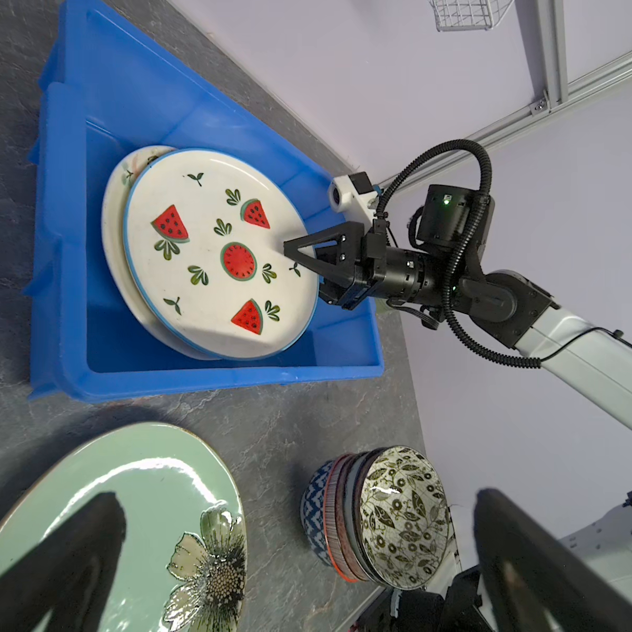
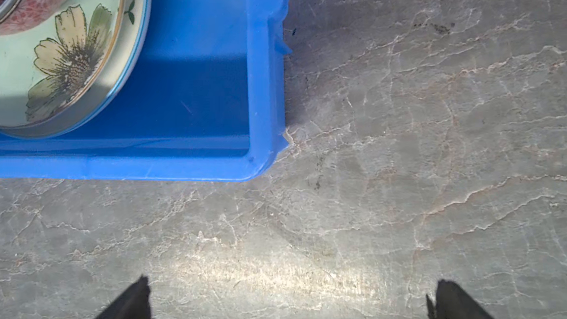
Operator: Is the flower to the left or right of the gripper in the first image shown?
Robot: left
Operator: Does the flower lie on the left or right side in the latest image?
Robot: left
